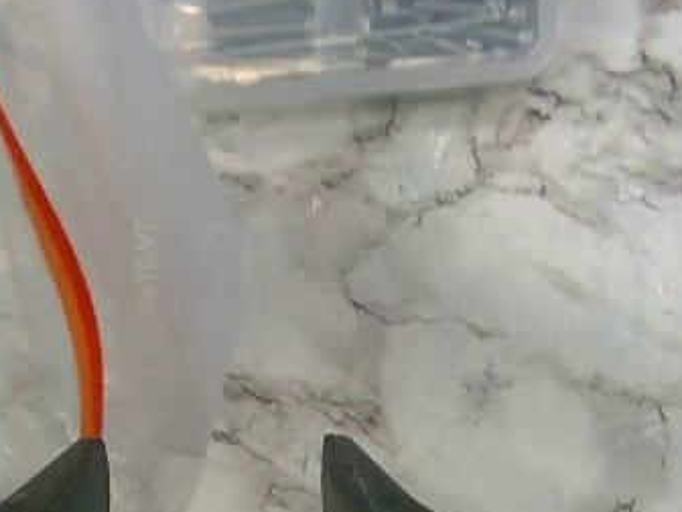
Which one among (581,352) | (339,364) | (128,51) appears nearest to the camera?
(581,352)

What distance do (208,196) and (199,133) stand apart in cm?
2.4

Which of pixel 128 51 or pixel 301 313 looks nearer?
pixel 301 313

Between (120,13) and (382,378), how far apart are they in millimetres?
175

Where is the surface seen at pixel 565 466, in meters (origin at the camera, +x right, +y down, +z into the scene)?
(0.073, 0.069, 0.264)

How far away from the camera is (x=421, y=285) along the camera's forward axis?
28.0 cm

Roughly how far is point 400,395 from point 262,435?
5.5 centimetres

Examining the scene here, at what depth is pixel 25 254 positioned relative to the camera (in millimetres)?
328

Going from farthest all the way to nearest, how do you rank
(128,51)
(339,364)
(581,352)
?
(128,51) → (339,364) → (581,352)

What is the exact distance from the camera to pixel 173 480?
30.5 centimetres

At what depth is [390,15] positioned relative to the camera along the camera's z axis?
0.923ft

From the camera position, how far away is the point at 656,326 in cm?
25.8

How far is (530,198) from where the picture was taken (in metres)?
0.271

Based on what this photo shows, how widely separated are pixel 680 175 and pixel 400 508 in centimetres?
19.1

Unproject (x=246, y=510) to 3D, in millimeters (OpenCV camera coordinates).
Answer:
(-36, 97, 295)

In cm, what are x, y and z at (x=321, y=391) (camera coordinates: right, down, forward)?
(-0.7, 4.9, 28.8)

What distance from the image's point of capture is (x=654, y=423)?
0.842 feet

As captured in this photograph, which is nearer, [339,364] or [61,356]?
[339,364]

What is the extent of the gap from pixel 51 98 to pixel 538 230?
0.197 meters

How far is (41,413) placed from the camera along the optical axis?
32.4 centimetres

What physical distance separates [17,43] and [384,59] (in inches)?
6.03

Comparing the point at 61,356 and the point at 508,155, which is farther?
the point at 61,356

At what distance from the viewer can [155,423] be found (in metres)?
0.307
